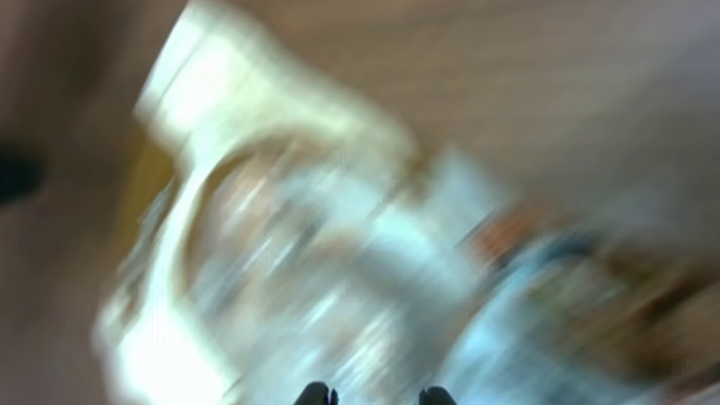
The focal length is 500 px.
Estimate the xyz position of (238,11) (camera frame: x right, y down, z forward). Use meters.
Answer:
(-0.044, -0.070, 0.190)

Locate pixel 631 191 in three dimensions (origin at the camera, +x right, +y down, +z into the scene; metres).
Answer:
(0.065, -0.003, 0.117)

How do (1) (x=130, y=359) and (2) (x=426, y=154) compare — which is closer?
(2) (x=426, y=154)

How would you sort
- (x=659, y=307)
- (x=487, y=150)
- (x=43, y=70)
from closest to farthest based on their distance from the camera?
(x=659, y=307), (x=487, y=150), (x=43, y=70)

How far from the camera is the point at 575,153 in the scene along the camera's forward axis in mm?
124

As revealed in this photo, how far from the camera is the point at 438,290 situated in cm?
14.6

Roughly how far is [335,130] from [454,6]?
52 mm

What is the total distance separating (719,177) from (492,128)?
0.180 feet

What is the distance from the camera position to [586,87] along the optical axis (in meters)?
0.122

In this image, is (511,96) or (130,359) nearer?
(511,96)

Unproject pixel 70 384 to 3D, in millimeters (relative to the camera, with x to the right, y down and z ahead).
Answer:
(-157, 99, 275)

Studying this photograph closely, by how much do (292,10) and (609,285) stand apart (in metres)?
0.134

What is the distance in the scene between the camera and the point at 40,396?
0.296 metres

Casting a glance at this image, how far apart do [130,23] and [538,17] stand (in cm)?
18.1

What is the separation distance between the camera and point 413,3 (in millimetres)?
149

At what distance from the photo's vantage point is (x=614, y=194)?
11.9 centimetres

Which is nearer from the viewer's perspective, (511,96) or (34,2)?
(511,96)

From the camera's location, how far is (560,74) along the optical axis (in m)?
0.126

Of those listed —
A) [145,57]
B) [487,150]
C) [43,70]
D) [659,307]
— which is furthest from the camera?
[43,70]

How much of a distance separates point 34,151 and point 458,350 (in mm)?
260

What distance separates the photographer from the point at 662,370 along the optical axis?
0.113 meters

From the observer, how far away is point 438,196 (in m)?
0.146

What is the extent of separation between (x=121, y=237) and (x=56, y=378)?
10.9 cm
